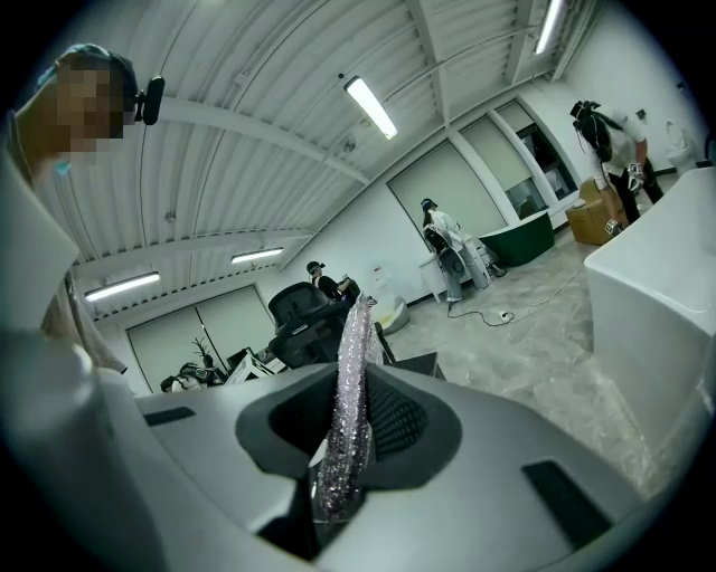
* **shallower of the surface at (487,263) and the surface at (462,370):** the surface at (462,370)
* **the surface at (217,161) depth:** 1.3 meters
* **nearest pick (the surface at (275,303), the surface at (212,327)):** the surface at (275,303)
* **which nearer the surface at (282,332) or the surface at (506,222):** the surface at (282,332)
